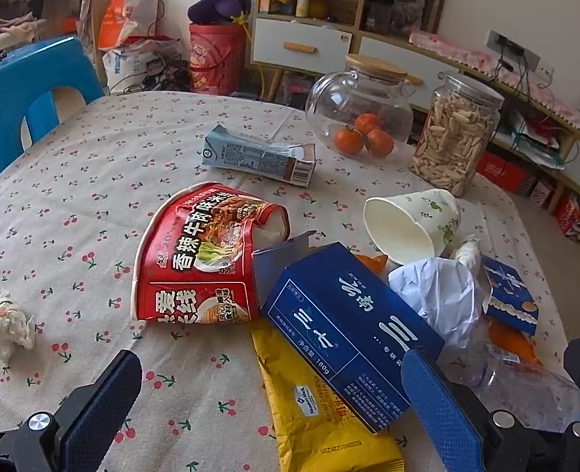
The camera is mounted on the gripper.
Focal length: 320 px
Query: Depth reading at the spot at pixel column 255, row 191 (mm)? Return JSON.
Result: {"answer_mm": 333}
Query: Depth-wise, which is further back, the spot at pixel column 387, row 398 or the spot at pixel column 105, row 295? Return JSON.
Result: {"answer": "spot at pixel column 105, row 295"}
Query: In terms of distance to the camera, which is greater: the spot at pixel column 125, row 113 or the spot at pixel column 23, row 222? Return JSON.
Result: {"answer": "spot at pixel column 125, row 113"}
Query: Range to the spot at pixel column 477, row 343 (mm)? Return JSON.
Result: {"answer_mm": 198}
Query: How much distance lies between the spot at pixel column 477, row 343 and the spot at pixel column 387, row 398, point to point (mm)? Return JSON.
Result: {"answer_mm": 94}
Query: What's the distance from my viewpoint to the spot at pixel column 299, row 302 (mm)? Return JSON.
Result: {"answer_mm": 183}
